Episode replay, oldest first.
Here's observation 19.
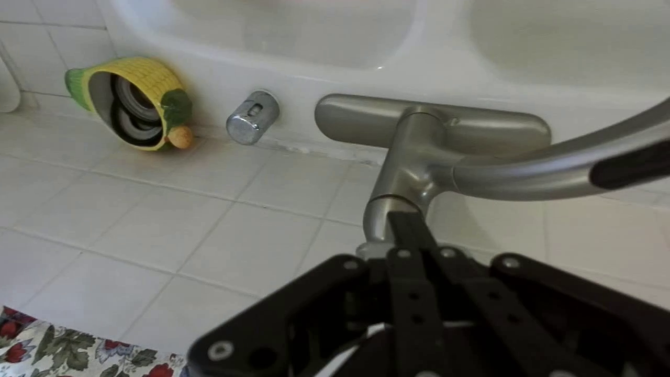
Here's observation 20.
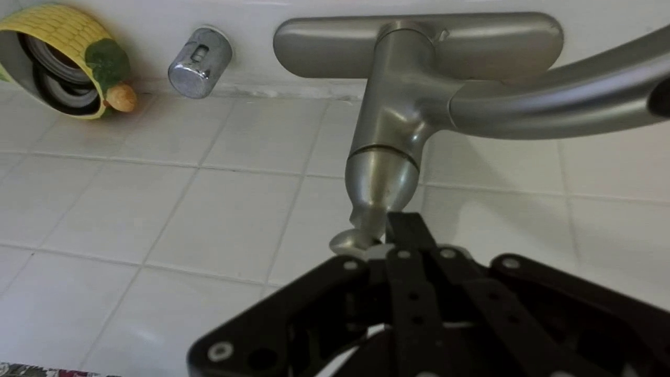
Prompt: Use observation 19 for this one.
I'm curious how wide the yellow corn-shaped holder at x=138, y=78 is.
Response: ~0.139 meters

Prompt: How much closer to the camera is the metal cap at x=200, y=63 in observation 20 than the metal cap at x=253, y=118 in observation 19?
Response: 0.077 meters

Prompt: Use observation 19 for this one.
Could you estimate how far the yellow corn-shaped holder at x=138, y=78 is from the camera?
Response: ~0.449 meters

